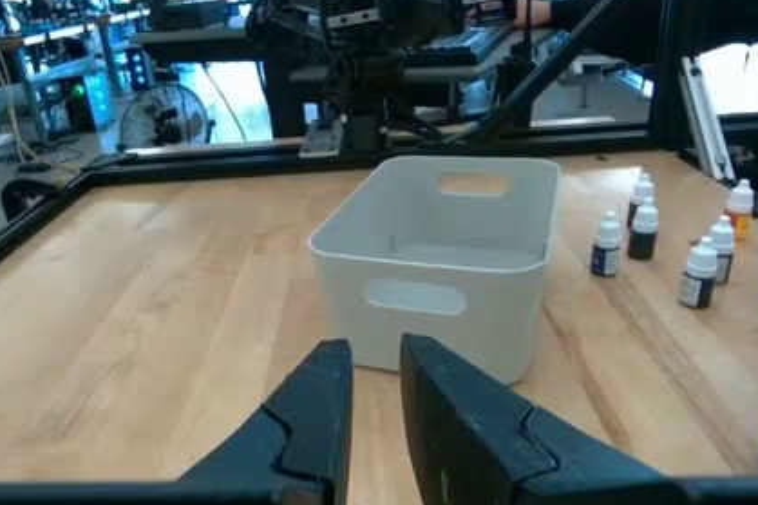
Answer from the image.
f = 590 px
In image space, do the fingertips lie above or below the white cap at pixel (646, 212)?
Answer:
below
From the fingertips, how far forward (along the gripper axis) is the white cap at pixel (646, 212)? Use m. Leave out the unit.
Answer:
0.348
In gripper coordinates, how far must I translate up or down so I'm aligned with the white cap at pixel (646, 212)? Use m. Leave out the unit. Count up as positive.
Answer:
-0.075
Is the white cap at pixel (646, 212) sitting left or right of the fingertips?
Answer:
right
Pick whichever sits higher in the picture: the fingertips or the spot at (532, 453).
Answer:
the fingertips
